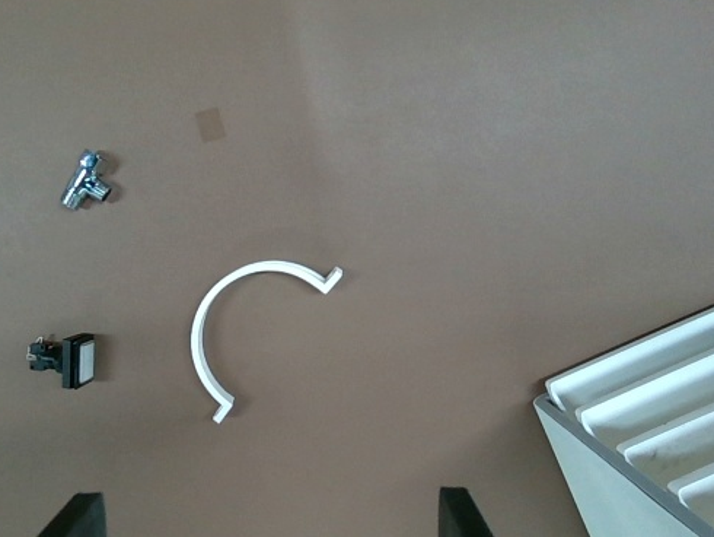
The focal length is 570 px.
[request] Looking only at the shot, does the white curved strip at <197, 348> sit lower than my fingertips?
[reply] no
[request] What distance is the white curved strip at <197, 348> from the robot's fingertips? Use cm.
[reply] 41.8
